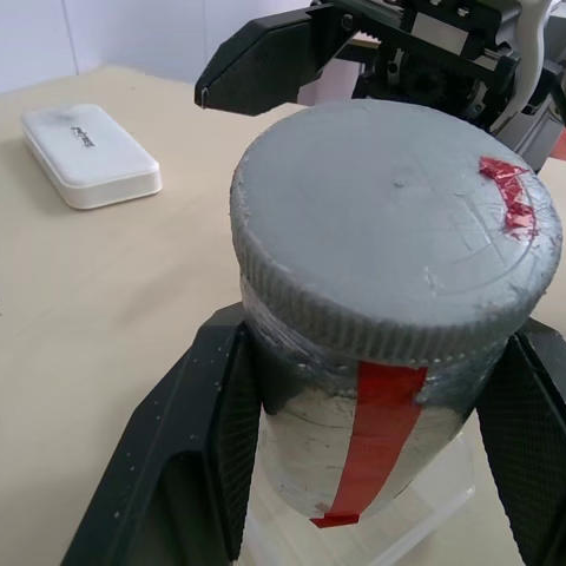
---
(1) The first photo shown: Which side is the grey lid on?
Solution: right
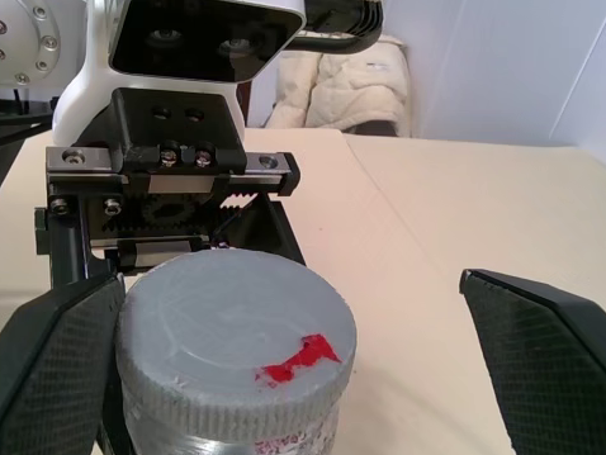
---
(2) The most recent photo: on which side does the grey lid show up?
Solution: left
